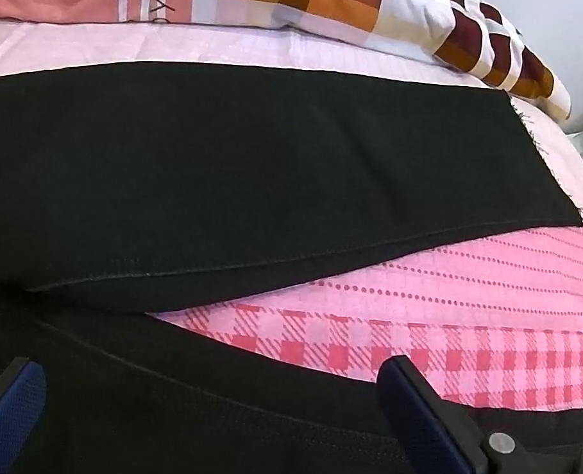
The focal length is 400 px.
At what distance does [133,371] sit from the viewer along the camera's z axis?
5.86 inches

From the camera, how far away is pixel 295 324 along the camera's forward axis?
20.3cm

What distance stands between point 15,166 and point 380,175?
0.245 m

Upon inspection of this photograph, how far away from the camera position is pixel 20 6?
0.285 meters

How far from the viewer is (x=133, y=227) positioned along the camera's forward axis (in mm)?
192

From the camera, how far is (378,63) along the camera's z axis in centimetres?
39.1

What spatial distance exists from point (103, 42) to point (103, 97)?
0.342 ft

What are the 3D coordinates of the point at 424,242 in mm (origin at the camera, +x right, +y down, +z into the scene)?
(91, 3, 260)

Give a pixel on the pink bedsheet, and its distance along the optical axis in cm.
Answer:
(439,297), 24.0 cm

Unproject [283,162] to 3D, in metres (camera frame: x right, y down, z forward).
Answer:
(-0.004, -0.049, 0.257)

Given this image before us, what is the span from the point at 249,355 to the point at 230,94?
195 millimetres

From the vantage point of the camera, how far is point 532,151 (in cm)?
39.3

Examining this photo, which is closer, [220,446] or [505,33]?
[220,446]

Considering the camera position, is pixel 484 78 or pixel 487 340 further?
pixel 484 78

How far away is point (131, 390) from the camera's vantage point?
144 millimetres

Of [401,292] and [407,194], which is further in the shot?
[407,194]

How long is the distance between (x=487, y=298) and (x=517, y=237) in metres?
0.086

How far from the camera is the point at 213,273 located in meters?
0.193
